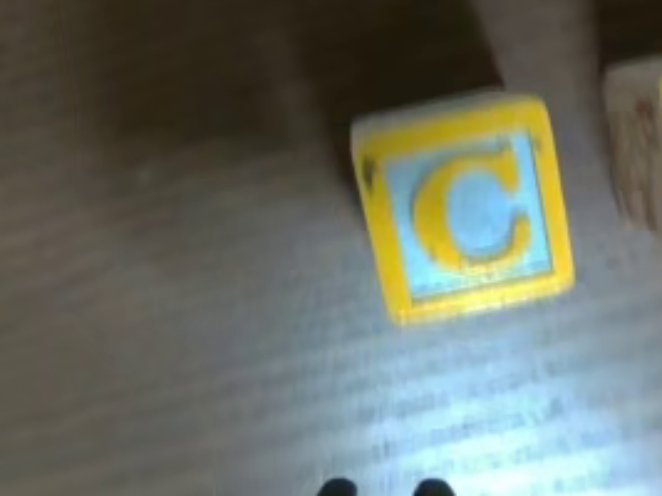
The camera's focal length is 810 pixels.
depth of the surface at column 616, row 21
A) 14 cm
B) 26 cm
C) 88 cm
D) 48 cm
A)

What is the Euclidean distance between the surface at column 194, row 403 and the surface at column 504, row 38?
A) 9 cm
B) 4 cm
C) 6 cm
A)

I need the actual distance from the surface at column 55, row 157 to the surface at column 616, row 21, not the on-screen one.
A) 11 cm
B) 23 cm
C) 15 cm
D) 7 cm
A)

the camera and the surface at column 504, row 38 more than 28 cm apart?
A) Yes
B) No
B)

